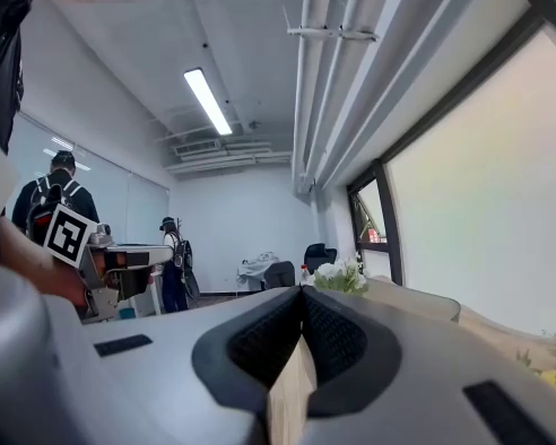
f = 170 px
Need the camera-distance difference: the spot at pixel (254, 181) minus the spot at pixel (214, 112).
a. 8.9 ft
b. 4.9 ft
c. 16.2 ft
d. 29.4 ft
b
Am I right that the spot at pixel (384, 130) is closer to the camera than the spot at pixel (311, 230), or not?
a. No
b. Yes
b
Quick one: depth of the spot at pixel (286, 98)?
a. 11.9 ft
b. 7.3 ft
c. 2.7 ft
d. 4.5 ft
b
Please verify whether the lens is less than 20 ft from the spot at pixel (164, 179).
a. No
b. Yes
b
How far does the spot at pixel (268, 76) lie from the point of view of this shot?
a. 4.2 ft
b. 6.0 ft
b
How far is the spot at pixel (268, 76) away from the spot at pixel (214, 112)?
a. 2.8 ft
b. 1.6 ft
a
How far is the spot at pixel (164, 179) located from the spot at pixel (286, 98)?
a. 4.2 ft
b. 9.1 ft
b
